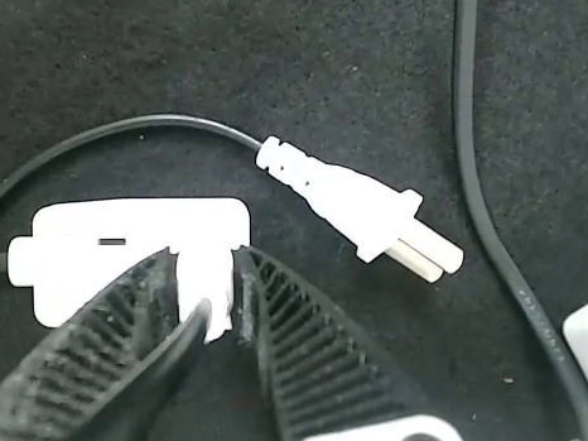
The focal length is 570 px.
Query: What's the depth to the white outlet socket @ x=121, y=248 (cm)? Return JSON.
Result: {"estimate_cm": 13.3}
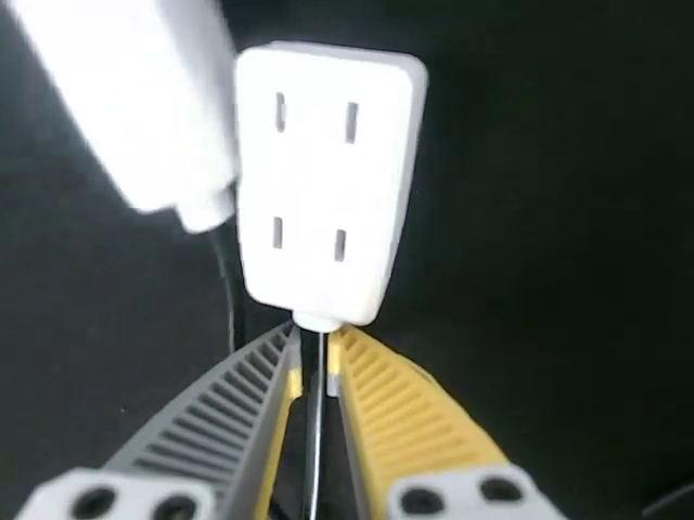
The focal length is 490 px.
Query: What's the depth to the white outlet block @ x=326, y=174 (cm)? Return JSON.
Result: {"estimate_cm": 8.4}
